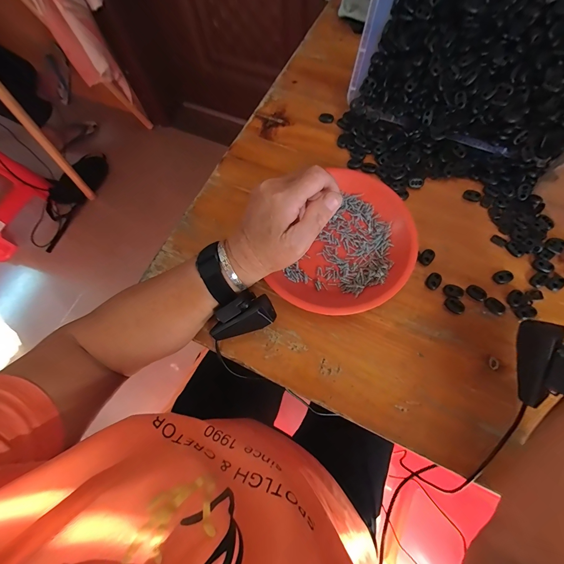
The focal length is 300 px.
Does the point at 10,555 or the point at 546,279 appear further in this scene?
the point at 546,279

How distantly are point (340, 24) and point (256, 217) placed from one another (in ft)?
1.638

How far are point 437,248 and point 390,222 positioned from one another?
0.238 ft

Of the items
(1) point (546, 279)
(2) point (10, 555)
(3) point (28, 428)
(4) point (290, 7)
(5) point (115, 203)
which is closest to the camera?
(2) point (10, 555)

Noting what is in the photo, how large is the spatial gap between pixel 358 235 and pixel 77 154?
162.2 cm

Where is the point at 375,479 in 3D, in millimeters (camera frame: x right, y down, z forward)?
(151, 319, 484)

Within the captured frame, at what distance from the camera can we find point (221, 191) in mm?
431

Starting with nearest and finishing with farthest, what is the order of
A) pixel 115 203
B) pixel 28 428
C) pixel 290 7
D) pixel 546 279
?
pixel 28 428, pixel 546 279, pixel 290 7, pixel 115 203

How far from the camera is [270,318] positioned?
1.021 ft

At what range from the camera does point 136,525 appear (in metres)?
0.203

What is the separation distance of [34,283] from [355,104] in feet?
5.085

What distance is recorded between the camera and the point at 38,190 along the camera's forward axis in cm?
124.4

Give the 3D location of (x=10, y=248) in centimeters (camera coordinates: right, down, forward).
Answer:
(-114.6, -14.3, 126.2)

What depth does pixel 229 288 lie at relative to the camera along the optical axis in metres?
0.306

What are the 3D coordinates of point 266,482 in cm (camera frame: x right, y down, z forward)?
(-1.3, 17.0, 25.4)

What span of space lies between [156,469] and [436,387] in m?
0.283

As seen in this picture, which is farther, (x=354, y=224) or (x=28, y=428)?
(x=354, y=224)

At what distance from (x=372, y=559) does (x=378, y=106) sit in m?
0.596

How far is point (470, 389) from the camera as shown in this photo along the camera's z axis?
324 mm

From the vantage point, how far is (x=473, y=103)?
388mm

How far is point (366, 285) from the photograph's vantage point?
0.357 m

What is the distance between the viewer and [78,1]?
3.172 ft
